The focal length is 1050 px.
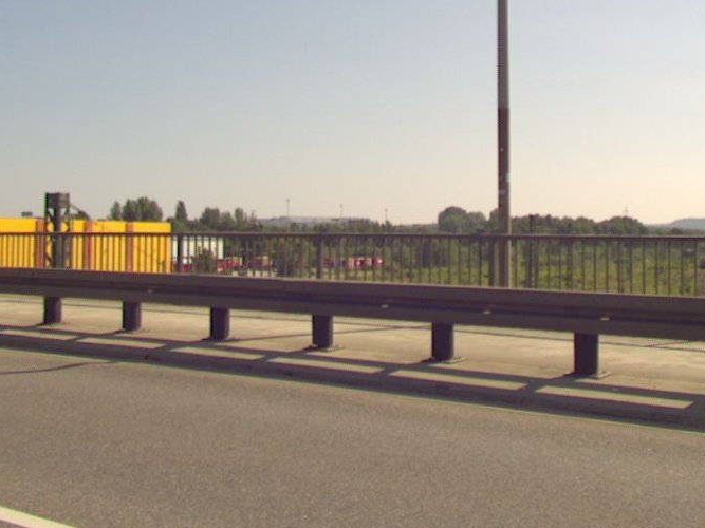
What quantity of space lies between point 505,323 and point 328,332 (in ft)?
6.74

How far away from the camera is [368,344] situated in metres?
10.1

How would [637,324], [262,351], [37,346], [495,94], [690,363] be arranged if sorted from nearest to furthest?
[637,324], [690,363], [262,351], [37,346], [495,94]

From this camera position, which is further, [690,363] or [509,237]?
[509,237]

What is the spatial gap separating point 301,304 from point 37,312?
6.31 meters

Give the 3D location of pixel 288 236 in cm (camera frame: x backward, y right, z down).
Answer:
(-1354, -83, -35)

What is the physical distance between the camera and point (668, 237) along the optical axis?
10.4m

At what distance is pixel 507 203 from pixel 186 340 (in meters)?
3.90

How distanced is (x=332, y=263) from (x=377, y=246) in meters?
0.69

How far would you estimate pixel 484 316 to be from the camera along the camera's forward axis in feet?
27.2

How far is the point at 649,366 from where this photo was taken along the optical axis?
8603 millimetres

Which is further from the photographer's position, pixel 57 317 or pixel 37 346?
pixel 57 317

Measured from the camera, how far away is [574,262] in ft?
36.4

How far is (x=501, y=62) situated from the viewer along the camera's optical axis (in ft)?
39.1

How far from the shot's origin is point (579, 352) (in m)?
9.48

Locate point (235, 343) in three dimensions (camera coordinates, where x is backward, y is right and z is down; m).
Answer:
(-10.44, -1.15, 0.76)

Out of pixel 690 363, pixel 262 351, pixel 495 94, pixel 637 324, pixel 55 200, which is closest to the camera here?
pixel 637 324

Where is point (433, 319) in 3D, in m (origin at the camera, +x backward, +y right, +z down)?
(-8.61, 0.67, 0.43)

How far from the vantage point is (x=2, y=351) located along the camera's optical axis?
11079mm

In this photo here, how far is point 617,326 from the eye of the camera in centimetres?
758

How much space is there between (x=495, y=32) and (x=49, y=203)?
12392 mm

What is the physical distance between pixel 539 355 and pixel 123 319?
606 centimetres
